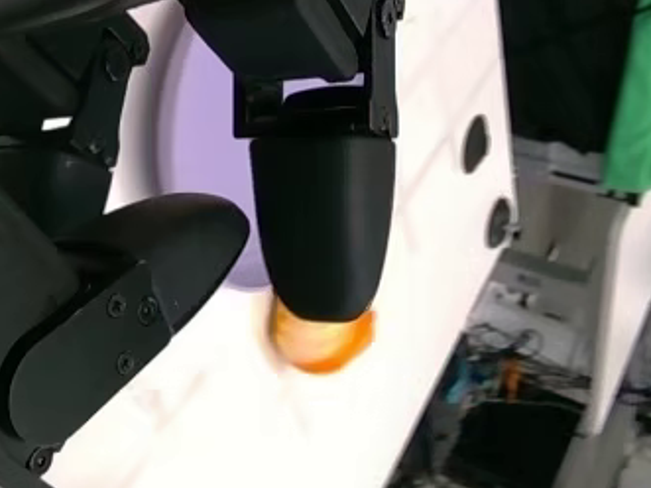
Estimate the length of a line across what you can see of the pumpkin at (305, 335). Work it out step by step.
Real span ≈ 7.0 cm
Opposite edges: (267, 330), (368, 344)
Span in the image = √((368 − 267)² + (344 − 330)²) = 102 px
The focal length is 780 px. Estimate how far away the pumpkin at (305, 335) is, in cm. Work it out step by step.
Depth = focal length × real span ÷ span in the image = 780 × 7.0 ÷ 102 = 53.5 cm
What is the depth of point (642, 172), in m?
1.059
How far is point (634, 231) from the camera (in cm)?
125.9
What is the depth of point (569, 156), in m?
1.120
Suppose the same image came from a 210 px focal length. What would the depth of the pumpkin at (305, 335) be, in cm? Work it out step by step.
Depth = focal length × real span ÷ span in the image = 210 × 7.0 ÷ 102 = 14.4 cm
